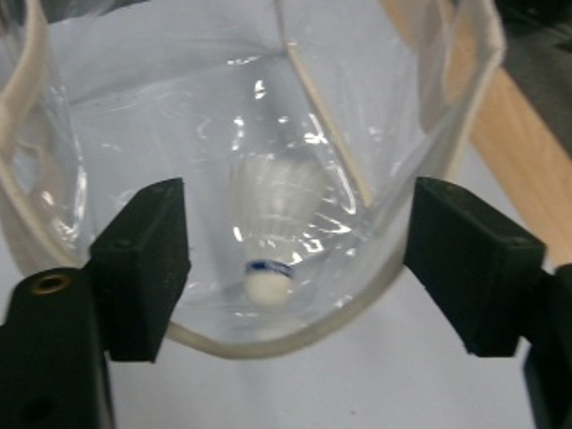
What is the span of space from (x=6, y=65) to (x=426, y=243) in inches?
16.44

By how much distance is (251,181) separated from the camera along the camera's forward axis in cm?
33.3

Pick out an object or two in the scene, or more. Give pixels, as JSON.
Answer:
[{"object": "clear bag", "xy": [429, 108]}]

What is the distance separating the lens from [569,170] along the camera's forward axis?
1.281 feet

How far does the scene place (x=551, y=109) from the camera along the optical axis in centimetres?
126.3

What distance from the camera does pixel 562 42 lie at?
53.69 inches

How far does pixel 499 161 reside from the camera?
0.39 meters

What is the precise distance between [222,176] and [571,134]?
131.9 centimetres

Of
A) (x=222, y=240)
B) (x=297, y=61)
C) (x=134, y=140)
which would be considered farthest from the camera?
(x=297, y=61)

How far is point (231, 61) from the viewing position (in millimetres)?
375

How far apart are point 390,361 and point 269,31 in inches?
12.86

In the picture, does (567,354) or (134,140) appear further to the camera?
(134,140)

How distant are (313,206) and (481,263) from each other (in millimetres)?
250

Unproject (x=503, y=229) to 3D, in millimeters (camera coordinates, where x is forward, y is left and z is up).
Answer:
(80, -44, -3)

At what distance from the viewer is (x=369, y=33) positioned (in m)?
0.41

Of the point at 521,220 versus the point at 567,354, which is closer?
the point at 567,354

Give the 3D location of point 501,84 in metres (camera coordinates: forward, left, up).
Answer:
(0.415, -0.226, 0.136)

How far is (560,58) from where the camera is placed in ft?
4.39
